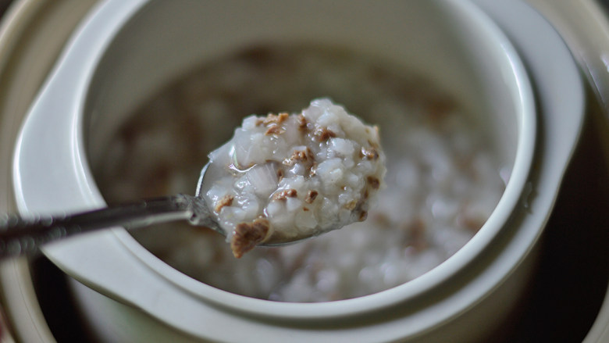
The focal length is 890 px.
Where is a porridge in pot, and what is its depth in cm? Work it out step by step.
Position in the image: (348, 255)
Edge pixels: (105, 155), (504, 186)
Apparent span = √((504 − 105)² + (186 − 155)²) = 400 px
Actual span ≈ 11.2 cm
Distance = focal length × actual span ÷ apparent span = 890 × 11.2 ÷ 400 = 24.9 cm
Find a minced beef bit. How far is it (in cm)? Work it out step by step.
Position in the image: (248, 236)
Edge pixels: (233, 250), (268, 220)
Apparent span = √((268 − 233)² + (250 − 220)²) = 46 px
Actual span ≈ 1.0 cm
Distance = focal length × actual span ÷ apparent span = 890 × 1.0 ÷ 46 = 19.3 cm
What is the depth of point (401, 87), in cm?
25.6
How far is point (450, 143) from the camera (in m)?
0.252
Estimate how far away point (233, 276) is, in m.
0.243
